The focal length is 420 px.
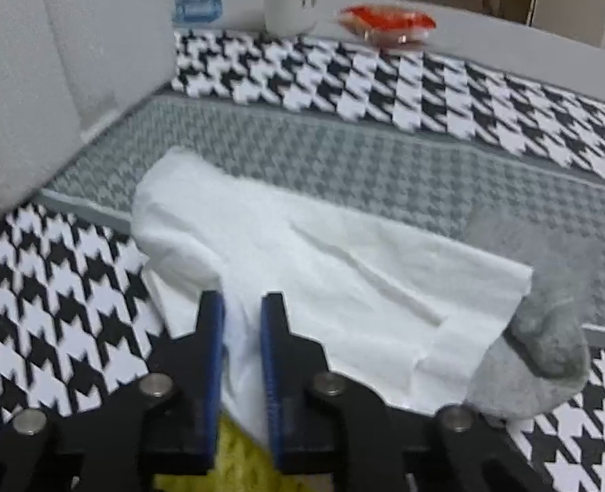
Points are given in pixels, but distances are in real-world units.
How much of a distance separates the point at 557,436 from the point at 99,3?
30.2cm

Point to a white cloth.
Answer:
[328,265]

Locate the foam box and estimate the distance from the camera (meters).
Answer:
(10, 34), 0.141 meters

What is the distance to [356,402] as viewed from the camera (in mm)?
78

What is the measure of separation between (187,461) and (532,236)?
14.6 cm

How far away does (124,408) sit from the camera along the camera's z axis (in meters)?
0.070

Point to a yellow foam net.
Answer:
(240, 488)

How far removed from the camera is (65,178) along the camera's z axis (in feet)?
0.679

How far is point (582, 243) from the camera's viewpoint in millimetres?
159

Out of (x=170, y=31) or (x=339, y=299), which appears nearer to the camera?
(x=339, y=299)

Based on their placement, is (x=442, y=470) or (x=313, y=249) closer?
(x=442, y=470)

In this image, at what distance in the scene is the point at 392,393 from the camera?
105mm

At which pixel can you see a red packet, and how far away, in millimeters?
(386, 24), 302 millimeters

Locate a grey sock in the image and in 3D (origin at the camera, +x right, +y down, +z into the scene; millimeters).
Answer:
[545, 346], at (76, 33, 111)

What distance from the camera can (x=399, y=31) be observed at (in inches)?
12.02

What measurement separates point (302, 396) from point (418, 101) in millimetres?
233

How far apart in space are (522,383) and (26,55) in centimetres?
24.7

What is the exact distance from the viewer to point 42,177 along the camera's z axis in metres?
0.196

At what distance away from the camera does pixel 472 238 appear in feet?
0.475

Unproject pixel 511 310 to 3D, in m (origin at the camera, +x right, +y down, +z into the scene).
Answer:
(0.064, 0.021, 0.114)

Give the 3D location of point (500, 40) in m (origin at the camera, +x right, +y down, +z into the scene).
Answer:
(0.208, -0.195, 0.346)

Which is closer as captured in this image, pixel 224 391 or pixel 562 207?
pixel 224 391
